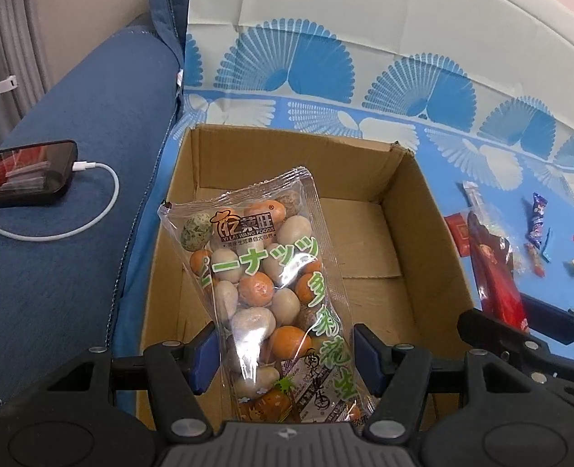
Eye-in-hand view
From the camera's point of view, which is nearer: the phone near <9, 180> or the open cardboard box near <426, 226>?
phone
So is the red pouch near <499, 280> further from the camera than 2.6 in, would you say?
Yep.
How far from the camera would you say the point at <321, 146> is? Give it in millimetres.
405
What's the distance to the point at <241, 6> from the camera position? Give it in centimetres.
50
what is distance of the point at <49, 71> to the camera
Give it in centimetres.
71
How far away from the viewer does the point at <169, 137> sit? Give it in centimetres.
53
